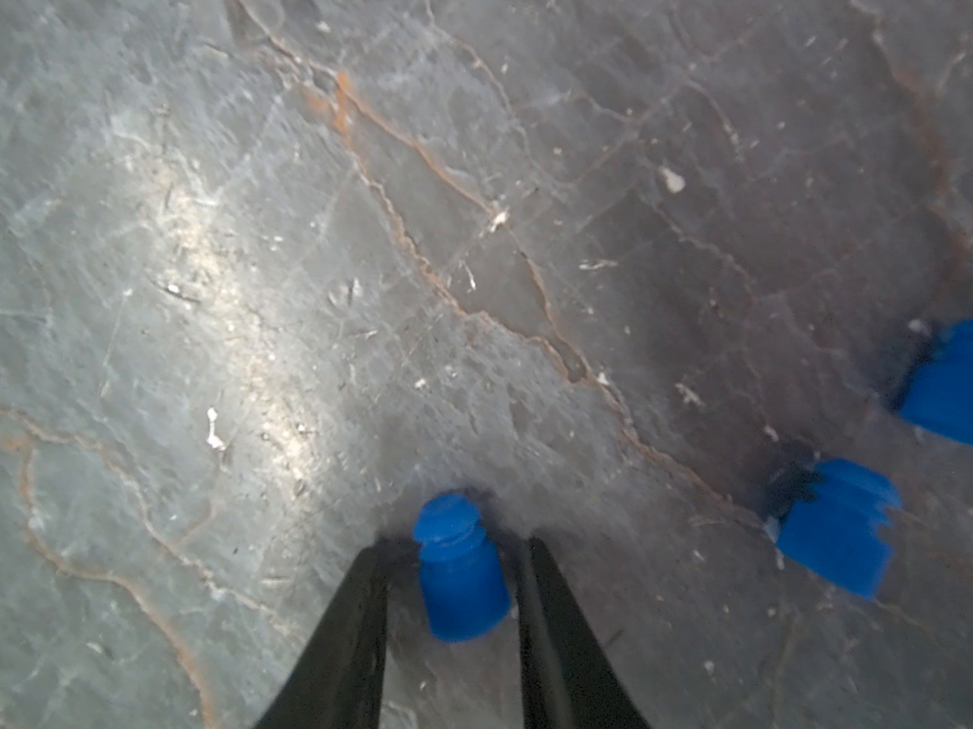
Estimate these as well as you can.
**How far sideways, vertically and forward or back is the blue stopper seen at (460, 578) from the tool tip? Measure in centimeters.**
right 0.2 cm, up 0.6 cm, back 0.3 cm

